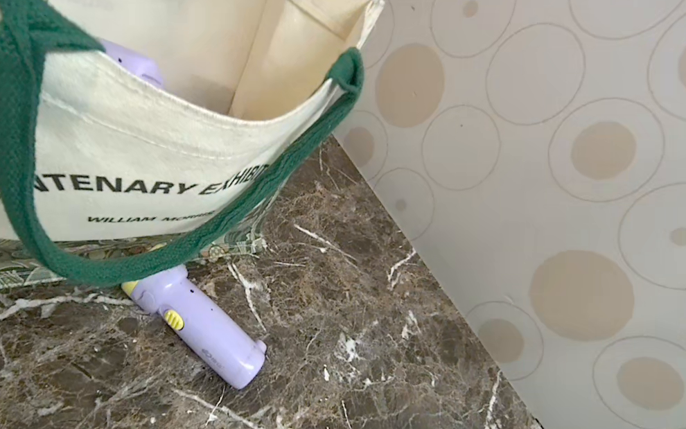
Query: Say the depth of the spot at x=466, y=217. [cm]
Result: Looking through the camera, the spot at x=466, y=217 is about 68 centimetres away.
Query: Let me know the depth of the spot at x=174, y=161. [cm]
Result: Along the camera's viewing axis, the spot at x=174, y=161 is 19 centimetres out.
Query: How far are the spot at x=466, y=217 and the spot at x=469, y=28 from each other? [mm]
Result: Taking depth into account, the spot at x=466, y=217 and the spot at x=469, y=28 are 224 millimetres apart.
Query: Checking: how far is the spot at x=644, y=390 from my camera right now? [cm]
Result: The distance from the camera to the spot at x=644, y=390 is 59 centimetres.
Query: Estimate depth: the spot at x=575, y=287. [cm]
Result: The spot at x=575, y=287 lies at roughly 62 centimetres from the camera.
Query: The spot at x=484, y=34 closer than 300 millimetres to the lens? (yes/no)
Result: No.
